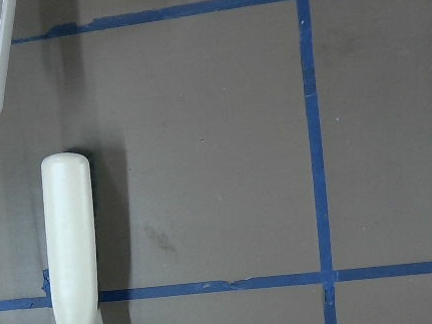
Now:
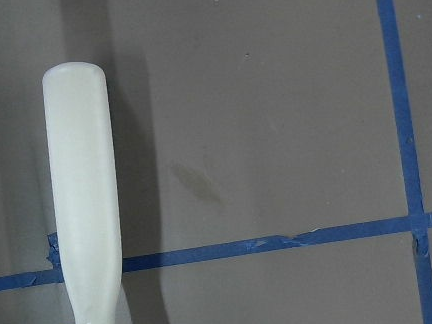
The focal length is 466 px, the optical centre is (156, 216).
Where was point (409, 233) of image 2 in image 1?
[320, 285]
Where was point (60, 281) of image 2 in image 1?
[51, 307]
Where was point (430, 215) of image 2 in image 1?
[337, 272]
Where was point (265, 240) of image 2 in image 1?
[210, 284]
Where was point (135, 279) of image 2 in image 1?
[110, 308]
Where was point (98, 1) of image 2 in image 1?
[88, 89]
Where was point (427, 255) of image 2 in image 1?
[333, 303]
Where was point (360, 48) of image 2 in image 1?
[290, 141]
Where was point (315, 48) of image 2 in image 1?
[256, 139]
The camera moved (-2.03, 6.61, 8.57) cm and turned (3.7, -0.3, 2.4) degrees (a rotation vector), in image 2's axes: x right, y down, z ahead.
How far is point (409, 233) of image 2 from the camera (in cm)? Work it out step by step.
Same point in image 1: (320, 285)
Lens distortion: small
With the camera's turn undone = (320, 285) rotated by (-3.7, 0.3, -2.4) degrees = (328, 309)
Parallax in x = 328 − 409 = -81 px
Pixels from centre = 328 − 156 = 172 px
Depth = (focal length × move right − pixels from centre × move ahead) ÷ parallax = (466 × (-2.03) − 172 × 8.57) ÷ (-81) = (-945.98 − 1474.04) ÷ (-81) = -2420.02 ÷ (-81) = 29.9 cm
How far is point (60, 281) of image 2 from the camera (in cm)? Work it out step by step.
Same point in image 1: (51, 307)
Lens distortion: small
With the camera's turn undone = (51, 307) rotated by (-3.7, 0.3, -2.4) degrees = (57, 343)
Parallax in y = 343 − 281 = 62 px
Pixels from centre = 343 − 216 = 127 px
Depth = (focal length × move down − pixels from centre × move ahead) ÷ parallax = (466 × 6.61 − 127 × 8.57) ÷ 62 = (3080.26 − 1088.39) ÷ 62 = 1991.87 ÷ 62 = 32.1 cm
